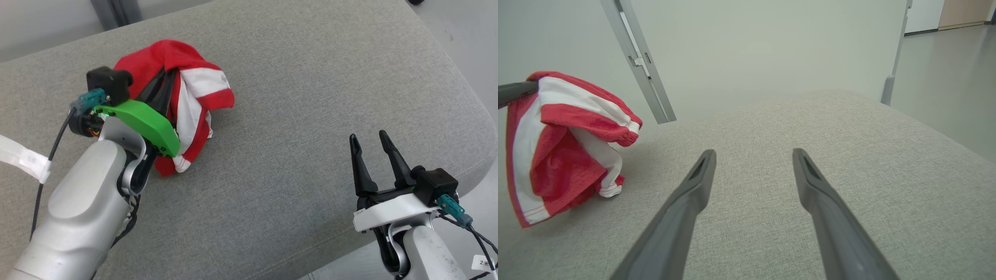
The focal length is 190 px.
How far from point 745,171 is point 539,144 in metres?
0.227

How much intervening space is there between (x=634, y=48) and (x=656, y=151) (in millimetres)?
479

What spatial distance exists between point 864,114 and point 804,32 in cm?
47.0

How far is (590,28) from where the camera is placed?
57.1cm

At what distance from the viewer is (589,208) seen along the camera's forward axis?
24.9 cm

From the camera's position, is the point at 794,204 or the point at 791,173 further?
the point at 791,173

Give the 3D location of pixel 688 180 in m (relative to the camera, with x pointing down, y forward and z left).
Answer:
(0.019, 0.087, 0.026)

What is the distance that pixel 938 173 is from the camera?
220 millimetres

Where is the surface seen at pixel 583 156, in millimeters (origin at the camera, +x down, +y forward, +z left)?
(20, 224, 195)

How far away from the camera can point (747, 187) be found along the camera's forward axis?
0.794ft

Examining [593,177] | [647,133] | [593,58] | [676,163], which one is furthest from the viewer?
[593,58]

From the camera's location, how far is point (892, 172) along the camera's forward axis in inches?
9.05

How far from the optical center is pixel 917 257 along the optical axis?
155 mm

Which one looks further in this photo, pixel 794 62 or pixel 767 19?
pixel 794 62

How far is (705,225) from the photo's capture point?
0.683 ft

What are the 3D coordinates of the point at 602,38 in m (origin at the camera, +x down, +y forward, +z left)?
(-0.319, 0.589, 0.456)

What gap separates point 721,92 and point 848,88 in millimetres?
541

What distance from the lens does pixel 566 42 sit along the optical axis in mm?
575

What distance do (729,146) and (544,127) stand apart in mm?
222

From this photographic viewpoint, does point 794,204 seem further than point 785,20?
No

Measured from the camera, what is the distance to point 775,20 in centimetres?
64.7

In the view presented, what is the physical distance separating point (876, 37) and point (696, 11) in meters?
0.672

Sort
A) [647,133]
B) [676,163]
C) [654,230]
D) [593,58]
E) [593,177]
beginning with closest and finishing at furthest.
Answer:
[654,230] → [593,177] → [676,163] → [647,133] → [593,58]
